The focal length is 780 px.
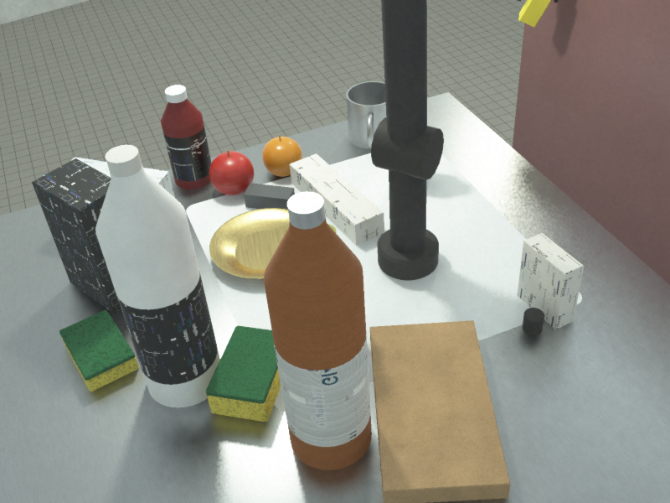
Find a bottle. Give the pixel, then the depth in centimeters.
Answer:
(185,140), 114.8 centimeters

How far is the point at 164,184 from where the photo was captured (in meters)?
1.069

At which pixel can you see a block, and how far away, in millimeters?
(267,196), 1135 millimeters

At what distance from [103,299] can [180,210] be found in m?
0.300

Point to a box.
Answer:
(338,199)

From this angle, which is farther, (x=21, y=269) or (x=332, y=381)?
(x=21, y=269)

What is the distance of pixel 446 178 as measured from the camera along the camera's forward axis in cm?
118.2

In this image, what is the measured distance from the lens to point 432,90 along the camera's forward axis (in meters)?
2.700

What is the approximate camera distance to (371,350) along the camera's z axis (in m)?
0.905

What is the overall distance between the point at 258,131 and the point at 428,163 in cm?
172.4

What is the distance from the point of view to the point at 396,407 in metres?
0.827

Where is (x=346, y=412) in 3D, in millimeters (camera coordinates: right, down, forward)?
(11, 156, 750)

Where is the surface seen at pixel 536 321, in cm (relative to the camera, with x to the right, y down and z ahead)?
(23.6, 8.2, 91.0)

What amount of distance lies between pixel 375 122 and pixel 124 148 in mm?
582

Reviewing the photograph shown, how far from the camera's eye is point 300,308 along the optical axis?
654 mm

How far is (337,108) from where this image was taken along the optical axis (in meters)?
2.645

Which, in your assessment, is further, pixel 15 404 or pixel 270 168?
pixel 270 168

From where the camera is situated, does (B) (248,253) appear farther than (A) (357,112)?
No

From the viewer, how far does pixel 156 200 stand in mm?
731

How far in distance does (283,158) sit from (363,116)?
150 millimetres
